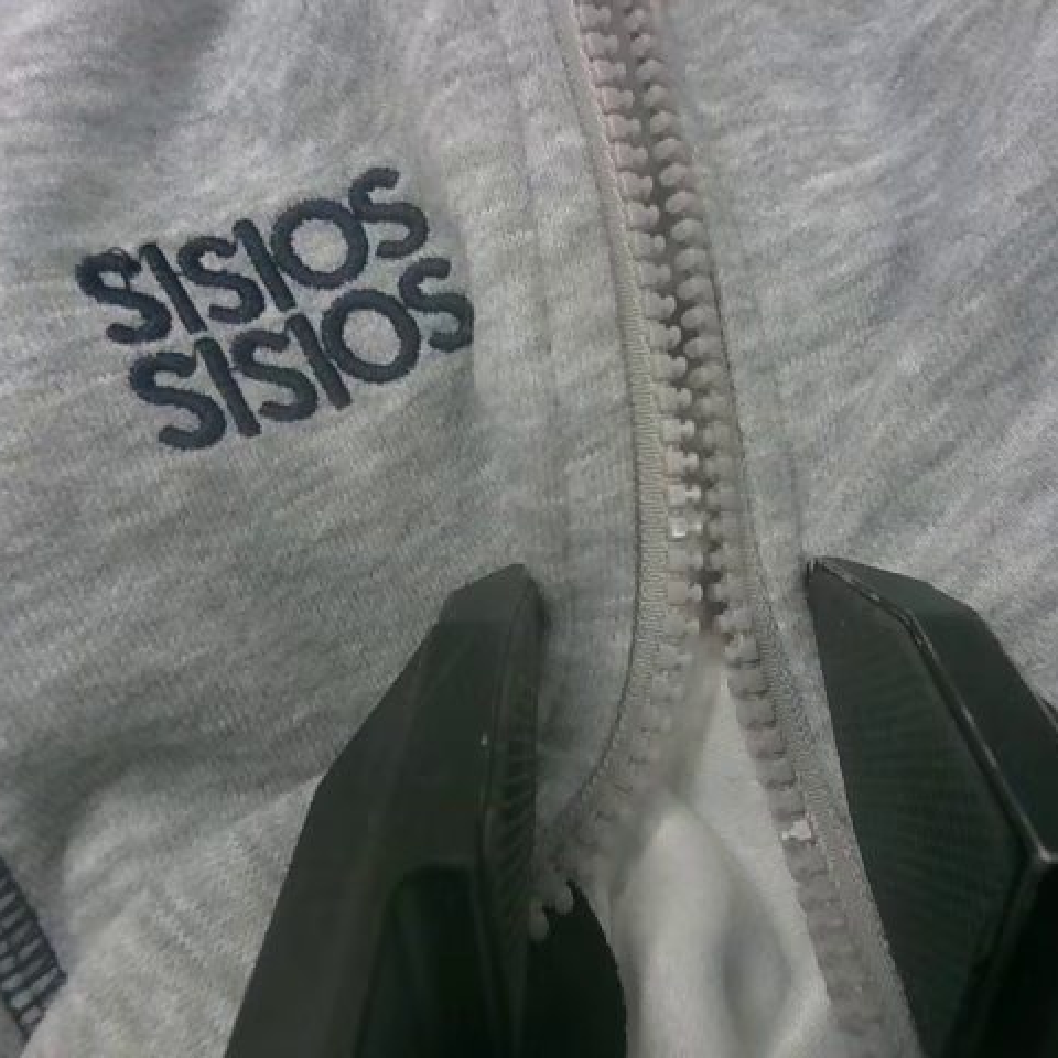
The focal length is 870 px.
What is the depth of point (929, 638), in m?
0.076
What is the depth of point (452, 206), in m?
0.106
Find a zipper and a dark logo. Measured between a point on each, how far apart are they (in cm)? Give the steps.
Zipper: pixel (695, 541), depth ≈ 10.2 cm
Dark logo: pixel (258, 353), depth ≈ 10.2 cm
Difference across the image ≈ 5.6 cm
Depth difference = 10.2 - 10.2 = 0.0 cm
Distance = √(difference across the image² + depth difference²) = √(5.6² + 0.0²) = 5.6 cm
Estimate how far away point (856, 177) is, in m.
0.110
